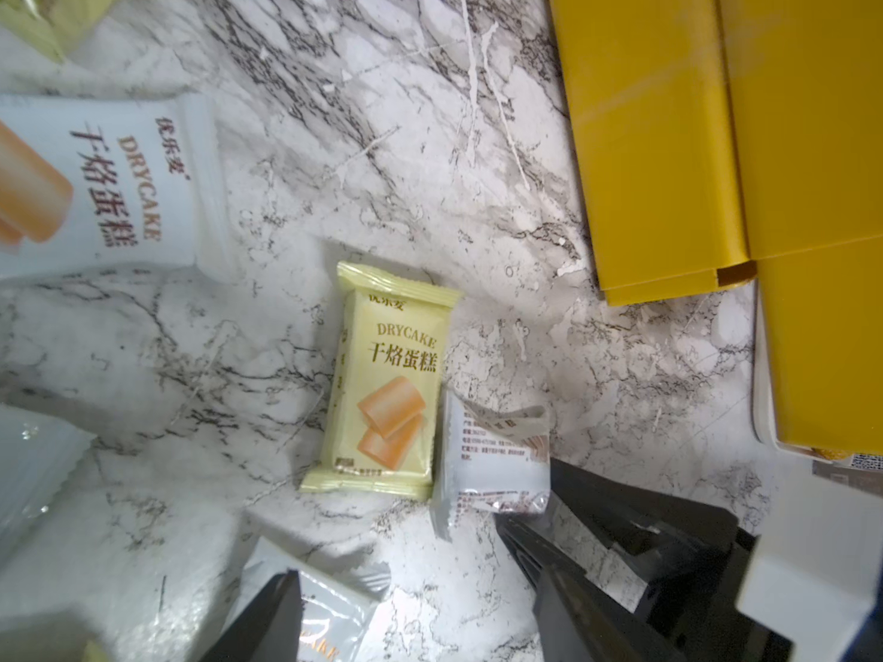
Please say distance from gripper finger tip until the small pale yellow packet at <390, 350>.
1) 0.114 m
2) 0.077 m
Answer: 2
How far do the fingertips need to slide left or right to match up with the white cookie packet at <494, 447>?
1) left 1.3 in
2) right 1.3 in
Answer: 2
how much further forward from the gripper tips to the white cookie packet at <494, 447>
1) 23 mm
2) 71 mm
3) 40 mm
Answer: 2
